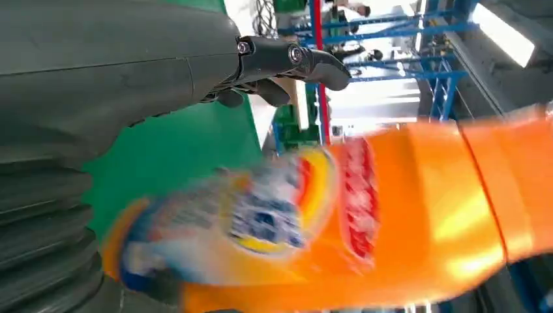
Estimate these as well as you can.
The image puts point (x=261, y=29) at a depth of 0.919 meters.
